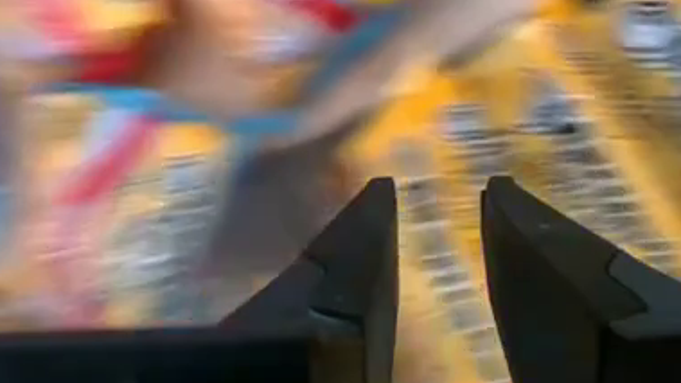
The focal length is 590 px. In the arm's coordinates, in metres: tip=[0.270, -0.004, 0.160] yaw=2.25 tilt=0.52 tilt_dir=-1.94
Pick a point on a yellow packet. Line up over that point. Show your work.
Yellow packet: pixel (439, 265)
Going straight down, the gripper lands at: (517, 184)
Error right in the picture ≈ -0.014 m
Error up in the picture ≈ -0.020 m
Picture right, in the arm's axes = (cos(yaw), sin(yaw)) = (cos(2.25), sin(2.25)) = (-0.628, 0.778)
Picture up, in the arm's axes = (-sin(yaw), cos(yaw)) = (-0.778, -0.628)
Move = error right * picture right + error up * picture up = -0.014 * (-0.628, 0.778) + (-0.020) * (-0.778, -0.628) = (0.024, 0.002) m
Goal = tip + move = (0.270, -0.004) + (0.024, 0.002) = (0.294, -0.002) m
Distance to move = sqrt(0.024^2 + 0.002^2) = 0.024 m
Lined up already (within 0.02 m)? 0.024 >= 0.02, so no
